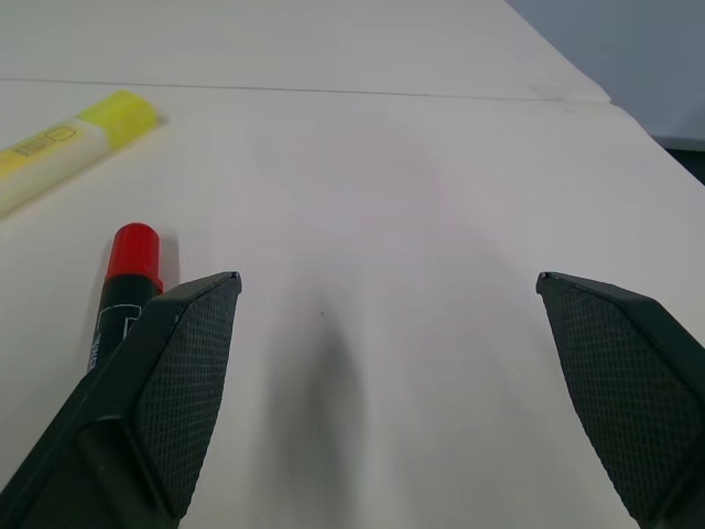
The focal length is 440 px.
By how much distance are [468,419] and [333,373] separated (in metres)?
0.045

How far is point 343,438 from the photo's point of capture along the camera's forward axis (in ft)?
0.427

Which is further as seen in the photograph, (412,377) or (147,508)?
(412,377)

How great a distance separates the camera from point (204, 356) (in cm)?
7.9

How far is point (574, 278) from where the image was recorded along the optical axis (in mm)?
93

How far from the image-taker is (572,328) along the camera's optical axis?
8.8 centimetres

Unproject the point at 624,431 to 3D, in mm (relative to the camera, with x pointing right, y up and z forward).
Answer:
(46, -28, 71)

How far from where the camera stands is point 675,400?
61 millimetres

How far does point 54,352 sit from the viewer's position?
0.483ft

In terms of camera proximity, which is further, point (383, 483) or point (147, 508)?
point (383, 483)

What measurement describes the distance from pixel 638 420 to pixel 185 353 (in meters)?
0.073

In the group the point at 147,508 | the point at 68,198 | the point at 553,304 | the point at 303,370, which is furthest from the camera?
the point at 68,198

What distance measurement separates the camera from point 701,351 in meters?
0.064

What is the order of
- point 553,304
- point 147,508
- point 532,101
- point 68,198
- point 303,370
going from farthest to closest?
1. point 532,101
2. point 68,198
3. point 303,370
4. point 553,304
5. point 147,508

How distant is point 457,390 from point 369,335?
0.036 m

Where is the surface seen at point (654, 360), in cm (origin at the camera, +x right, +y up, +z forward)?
(4.7, -1.5, 6.5)

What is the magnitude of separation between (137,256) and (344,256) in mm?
80

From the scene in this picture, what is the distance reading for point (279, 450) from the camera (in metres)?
0.126

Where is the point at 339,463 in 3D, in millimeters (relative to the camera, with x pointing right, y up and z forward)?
(-2, -58, 125)

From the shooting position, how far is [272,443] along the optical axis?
0.127 metres

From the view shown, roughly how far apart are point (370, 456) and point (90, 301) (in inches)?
4.63

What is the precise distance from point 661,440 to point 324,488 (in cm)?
8.5

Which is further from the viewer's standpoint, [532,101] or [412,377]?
[532,101]
